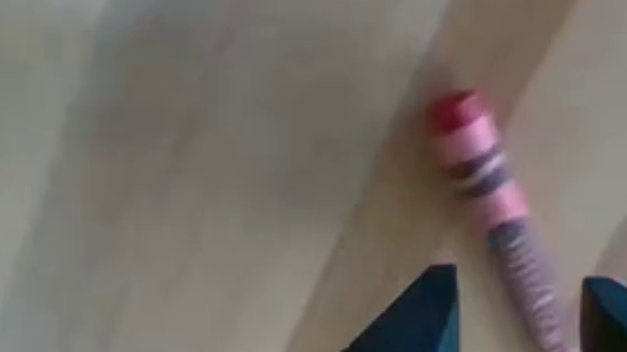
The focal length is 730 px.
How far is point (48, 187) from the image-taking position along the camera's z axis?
0.121 metres

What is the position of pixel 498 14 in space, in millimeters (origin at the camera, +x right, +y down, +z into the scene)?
(29, -25, 110)

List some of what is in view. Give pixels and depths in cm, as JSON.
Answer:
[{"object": "single red crayon", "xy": [502, 254], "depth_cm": 12.2}]

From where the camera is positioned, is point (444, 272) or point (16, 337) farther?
point (16, 337)

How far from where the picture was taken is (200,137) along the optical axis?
0.386ft

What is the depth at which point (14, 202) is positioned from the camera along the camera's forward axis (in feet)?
0.399

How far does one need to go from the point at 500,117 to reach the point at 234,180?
44mm

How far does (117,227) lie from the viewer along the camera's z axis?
123mm

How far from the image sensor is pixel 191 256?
0.125 meters

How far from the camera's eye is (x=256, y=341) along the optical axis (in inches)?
5.13

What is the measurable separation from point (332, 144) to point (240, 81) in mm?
17

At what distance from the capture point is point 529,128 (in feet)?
0.383

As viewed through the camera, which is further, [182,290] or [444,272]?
[182,290]

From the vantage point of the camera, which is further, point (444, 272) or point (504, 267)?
point (504, 267)

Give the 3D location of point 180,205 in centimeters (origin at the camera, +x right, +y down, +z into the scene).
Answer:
(-2.0, 0.5, 12.2)

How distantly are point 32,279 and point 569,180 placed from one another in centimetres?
8.9

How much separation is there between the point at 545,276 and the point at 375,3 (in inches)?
2.24

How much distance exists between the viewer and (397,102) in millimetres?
116
